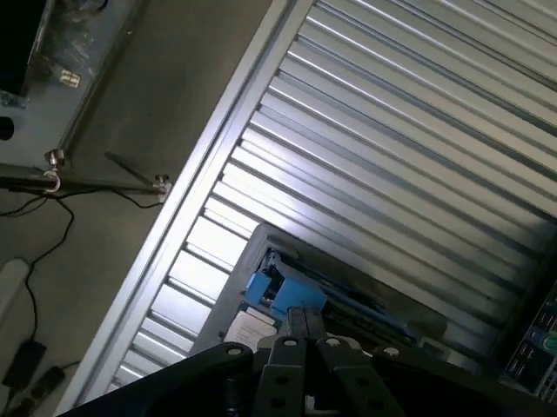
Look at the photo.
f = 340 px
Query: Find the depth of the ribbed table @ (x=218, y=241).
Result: 0.348 metres
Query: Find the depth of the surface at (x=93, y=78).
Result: 1.040 metres
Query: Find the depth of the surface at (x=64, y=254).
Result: 1.190 metres
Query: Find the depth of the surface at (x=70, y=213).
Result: 1.191 metres
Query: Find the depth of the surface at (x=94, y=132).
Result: 1.186 metres
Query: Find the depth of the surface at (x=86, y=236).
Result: 1.188 metres
